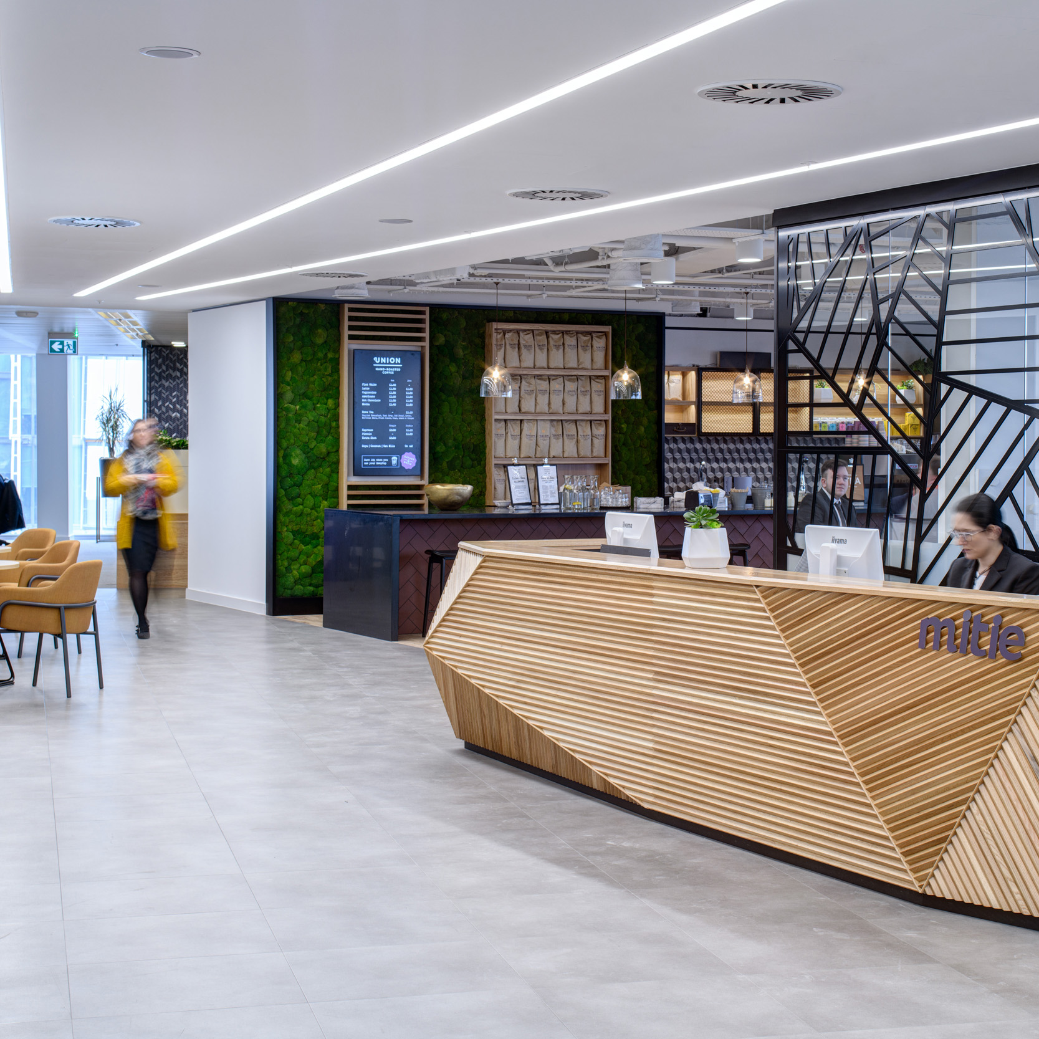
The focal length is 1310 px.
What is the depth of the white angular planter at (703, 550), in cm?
593.4
